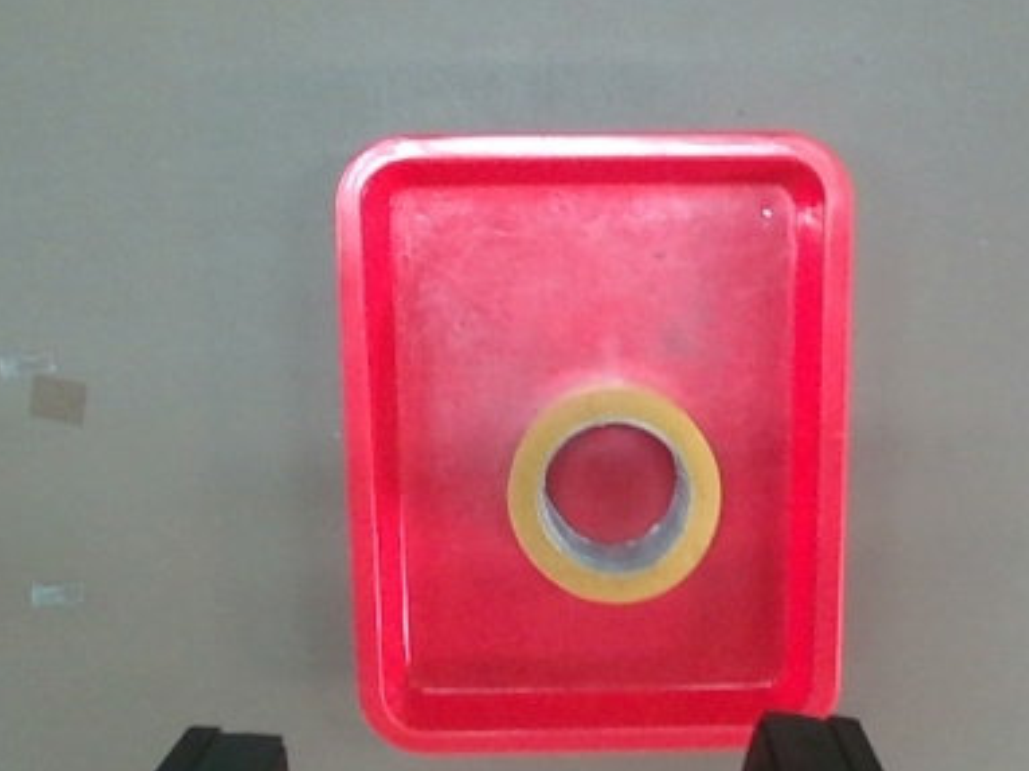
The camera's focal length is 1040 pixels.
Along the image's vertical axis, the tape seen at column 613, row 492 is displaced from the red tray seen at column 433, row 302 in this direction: down.
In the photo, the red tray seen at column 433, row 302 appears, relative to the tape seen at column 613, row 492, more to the left.
